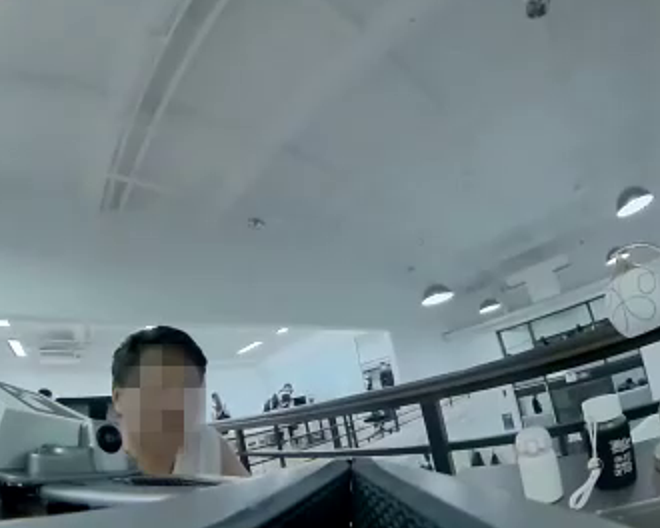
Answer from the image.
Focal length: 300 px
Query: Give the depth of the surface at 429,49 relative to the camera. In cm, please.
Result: around 237.8cm
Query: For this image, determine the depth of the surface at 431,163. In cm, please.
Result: around 345.6cm
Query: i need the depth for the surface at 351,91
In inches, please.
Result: around 106.1in
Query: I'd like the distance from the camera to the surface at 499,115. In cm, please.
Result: around 292.7cm
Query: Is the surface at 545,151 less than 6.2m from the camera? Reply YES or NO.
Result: YES
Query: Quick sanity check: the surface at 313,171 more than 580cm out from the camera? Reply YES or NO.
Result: NO
